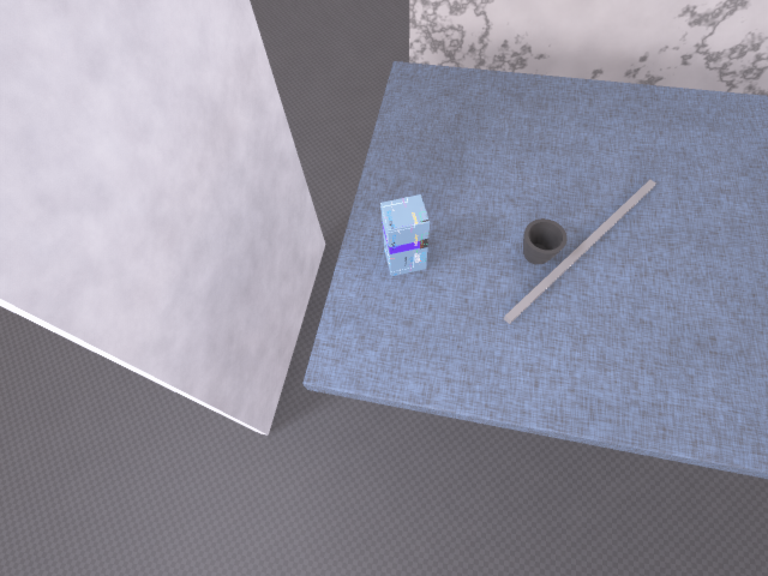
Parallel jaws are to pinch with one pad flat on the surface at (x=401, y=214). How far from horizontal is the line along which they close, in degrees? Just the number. 90
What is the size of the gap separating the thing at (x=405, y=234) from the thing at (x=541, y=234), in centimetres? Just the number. 11.1
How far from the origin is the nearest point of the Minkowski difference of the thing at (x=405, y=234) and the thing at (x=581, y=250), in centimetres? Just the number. 10.7
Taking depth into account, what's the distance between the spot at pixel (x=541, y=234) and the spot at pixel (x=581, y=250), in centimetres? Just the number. 4.9
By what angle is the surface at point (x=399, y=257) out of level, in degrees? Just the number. 90
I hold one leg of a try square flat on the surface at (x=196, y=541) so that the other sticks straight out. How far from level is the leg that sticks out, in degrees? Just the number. 90
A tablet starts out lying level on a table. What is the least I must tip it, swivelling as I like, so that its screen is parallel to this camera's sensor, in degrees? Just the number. 26
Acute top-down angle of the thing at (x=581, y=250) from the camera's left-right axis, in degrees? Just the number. 42
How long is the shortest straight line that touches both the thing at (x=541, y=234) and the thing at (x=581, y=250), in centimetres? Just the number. 1.1
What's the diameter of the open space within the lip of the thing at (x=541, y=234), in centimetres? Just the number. 3.8
